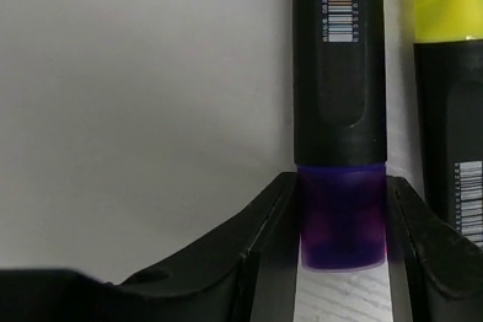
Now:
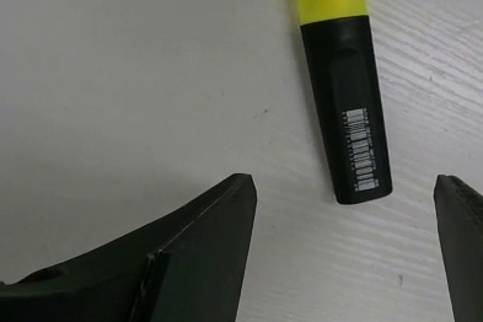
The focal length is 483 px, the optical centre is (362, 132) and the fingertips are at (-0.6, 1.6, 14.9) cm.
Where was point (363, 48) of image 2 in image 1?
out of view
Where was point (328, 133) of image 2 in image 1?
[432, 186]
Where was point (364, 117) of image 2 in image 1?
out of view
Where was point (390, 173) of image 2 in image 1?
out of view
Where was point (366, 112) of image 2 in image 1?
out of view
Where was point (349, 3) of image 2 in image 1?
out of view
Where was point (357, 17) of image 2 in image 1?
out of view
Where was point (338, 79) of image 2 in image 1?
[455, 120]
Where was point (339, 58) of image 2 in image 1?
[460, 93]
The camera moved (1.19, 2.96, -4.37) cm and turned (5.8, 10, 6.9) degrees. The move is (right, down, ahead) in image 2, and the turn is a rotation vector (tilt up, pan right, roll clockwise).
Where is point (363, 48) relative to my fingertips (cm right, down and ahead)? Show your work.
In image 1: out of view, so can't triangulate
Depth by eye ≈ 18.8 cm
Right of the camera = (x - centre x) × depth / focal length = (363 - 362) × 18.8 / 483 = 0.0 cm
Down from the camera = (y - centre y) × depth / focal length = (48 - 132) × 18.8 / 483 = -3.3 cm
Offset = (right, down, depth) - fingertips = (0.0, -3.3, 18.8) - (-0.6, 1.6, 14.9) = (0.6, -4.9, 3.9) cm
Between the fingers? no
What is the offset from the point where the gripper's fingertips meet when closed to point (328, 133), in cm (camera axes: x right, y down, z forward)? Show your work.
In image 1: (432, 186)
Lens distortion: small
With the camera's turn undone = (432, 186) rotated by (-5.8, -10, -6.9) degrees = (357, 232)
Parallax in y = 232 - 133 = 99 px
Pixels from centre = 232 - 132 = 100 px
Depth = (focal length × move down - pixels from centre × move ahead) / parallax = (483 × 2.96 - 100 × (-4.37)) / 99 = (1429.68 - (-437)) / 99 = 1866.68 / 99 = 18.9 cm
Right of the camera = (x - centre x) × depth / focal length = (328 - 362) × 18.9 / 483 = -1.3 cm
Down from the camera = (y - centre y) × depth / focal length = (133 - 132) × 18.9 / 483 = 0.0 cm
Offset = (right, down, depth) - fingertips = (-1.3, 0.0, 18.9) - (-0.6, 1.6, 14.9) = (-0.7, -1.6, 4.0) cm
Between the fingers? no
